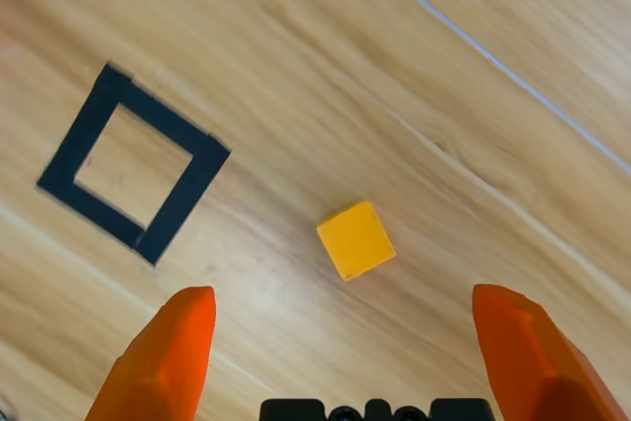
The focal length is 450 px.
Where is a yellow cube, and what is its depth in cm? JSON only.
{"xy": [356, 238], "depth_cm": 28.7}
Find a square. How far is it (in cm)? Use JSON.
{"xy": [182, 205], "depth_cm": 32.3}
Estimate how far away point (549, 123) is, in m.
0.310
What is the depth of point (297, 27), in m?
0.300
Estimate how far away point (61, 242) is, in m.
0.329
